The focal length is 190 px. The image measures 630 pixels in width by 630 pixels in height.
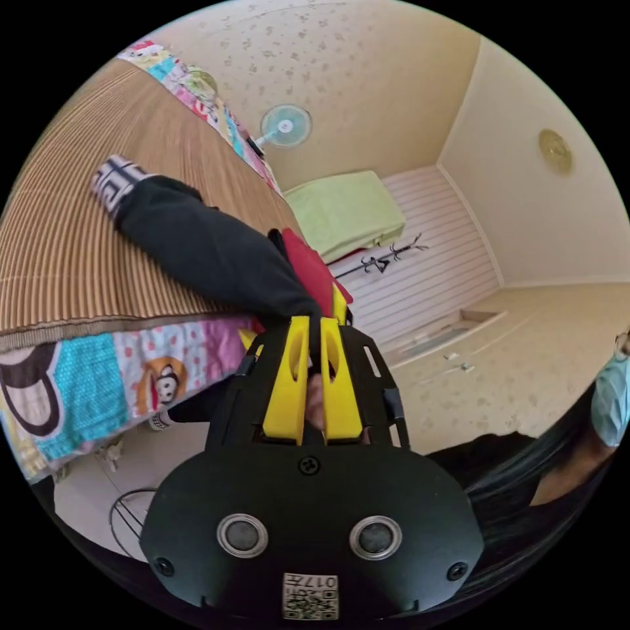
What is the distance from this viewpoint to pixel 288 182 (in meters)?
1.989

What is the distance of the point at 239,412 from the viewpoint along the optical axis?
6.5 centimetres

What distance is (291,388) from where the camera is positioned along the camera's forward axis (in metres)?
0.075

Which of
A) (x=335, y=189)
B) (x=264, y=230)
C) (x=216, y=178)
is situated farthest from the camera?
(x=335, y=189)

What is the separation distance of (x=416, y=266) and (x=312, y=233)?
1.618 metres

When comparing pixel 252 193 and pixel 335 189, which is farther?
pixel 335 189

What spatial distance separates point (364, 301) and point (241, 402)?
2766mm

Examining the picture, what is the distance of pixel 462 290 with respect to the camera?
243.0 centimetres

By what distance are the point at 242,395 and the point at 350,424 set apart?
4.5cm

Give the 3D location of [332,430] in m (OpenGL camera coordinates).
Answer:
(0.006, -0.041, -0.061)

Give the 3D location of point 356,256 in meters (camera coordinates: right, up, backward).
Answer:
(0.570, 0.926, -2.576)

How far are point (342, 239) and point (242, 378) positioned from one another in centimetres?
237.7

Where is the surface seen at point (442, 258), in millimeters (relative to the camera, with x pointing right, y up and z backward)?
(1971, 966, -2422)

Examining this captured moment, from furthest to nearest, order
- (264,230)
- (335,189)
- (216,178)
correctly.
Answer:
1. (335,189)
2. (264,230)
3. (216,178)

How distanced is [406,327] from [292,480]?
9.758ft

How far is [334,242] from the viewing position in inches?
86.46

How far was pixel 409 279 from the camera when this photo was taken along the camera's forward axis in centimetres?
256.0

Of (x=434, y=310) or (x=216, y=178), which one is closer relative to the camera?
(x=216, y=178)

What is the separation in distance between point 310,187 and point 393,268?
5.439ft

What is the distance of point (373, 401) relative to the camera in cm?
7.1

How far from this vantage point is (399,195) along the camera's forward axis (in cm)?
235.8

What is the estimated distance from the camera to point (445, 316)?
2.535 meters

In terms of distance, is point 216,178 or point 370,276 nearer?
point 216,178
